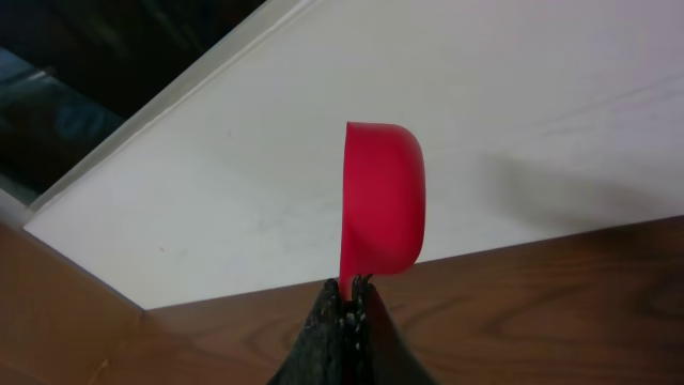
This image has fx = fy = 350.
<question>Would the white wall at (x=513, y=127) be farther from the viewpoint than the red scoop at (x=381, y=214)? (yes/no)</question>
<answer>Yes.</answer>
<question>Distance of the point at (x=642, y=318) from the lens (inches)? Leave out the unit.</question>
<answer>11.8</answer>
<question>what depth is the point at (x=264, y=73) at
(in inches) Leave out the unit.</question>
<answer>14.3</answer>
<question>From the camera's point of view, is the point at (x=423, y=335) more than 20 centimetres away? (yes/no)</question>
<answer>Yes.</answer>
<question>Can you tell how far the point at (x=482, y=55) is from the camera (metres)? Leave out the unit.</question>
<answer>0.296</answer>
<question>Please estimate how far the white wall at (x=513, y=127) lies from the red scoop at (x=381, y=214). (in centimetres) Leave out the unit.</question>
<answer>28.9</answer>
